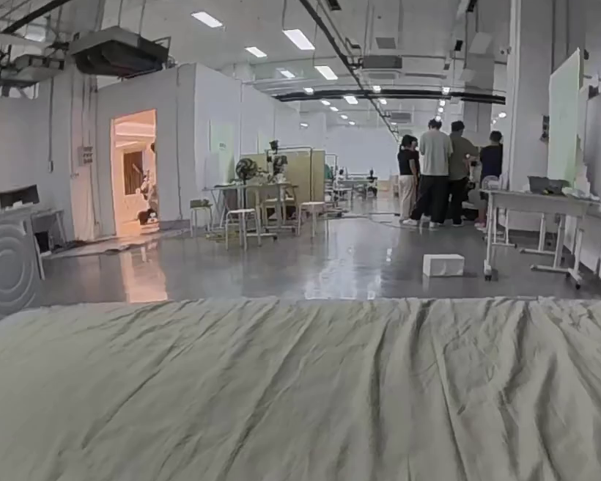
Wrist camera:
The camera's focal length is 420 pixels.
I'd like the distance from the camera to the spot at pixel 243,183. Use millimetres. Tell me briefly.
The depth of the spot at pixel 243,183 is 6393mm.

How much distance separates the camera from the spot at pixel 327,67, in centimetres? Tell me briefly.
The spot at pixel 327,67 has a depth from the camera of 772.5cm.

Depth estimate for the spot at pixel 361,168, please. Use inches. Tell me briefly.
The estimated depth of the spot at pixel 361,168 from the camera is 291.6in.

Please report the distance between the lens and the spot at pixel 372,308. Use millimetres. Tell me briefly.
The camera sees the spot at pixel 372,308 at a depth of 912mm.

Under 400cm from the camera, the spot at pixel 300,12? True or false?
false

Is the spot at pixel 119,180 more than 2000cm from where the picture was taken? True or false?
false

